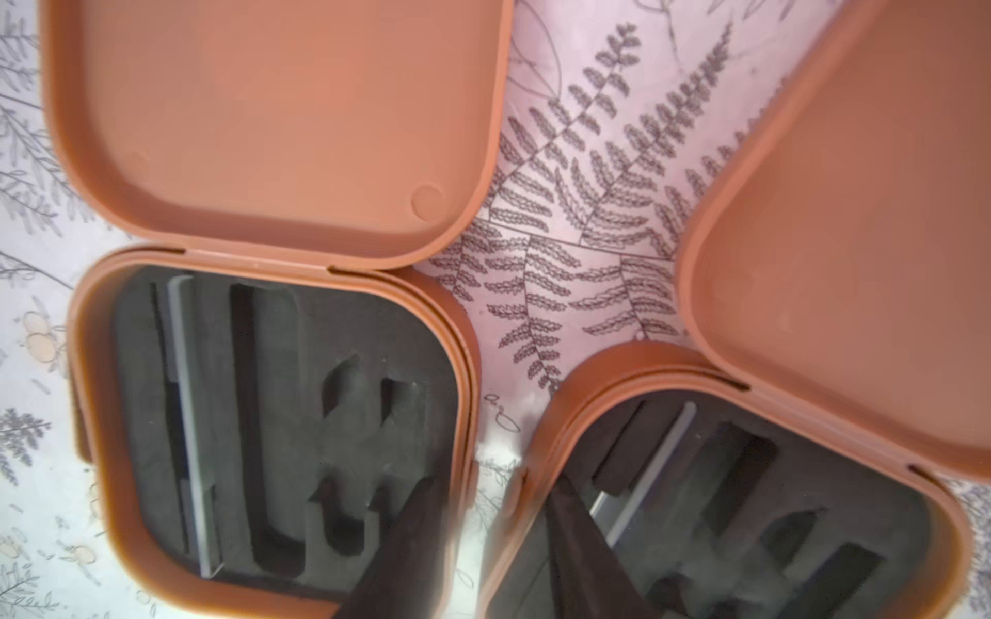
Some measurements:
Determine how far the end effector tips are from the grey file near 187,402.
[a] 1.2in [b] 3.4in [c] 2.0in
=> [b] 3.4in
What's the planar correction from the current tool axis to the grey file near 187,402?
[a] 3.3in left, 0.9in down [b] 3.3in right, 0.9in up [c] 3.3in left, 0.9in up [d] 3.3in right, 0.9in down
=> [c] 3.3in left, 0.9in up
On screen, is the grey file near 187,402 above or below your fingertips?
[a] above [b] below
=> [a] above
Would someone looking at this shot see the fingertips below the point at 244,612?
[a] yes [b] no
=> [b] no
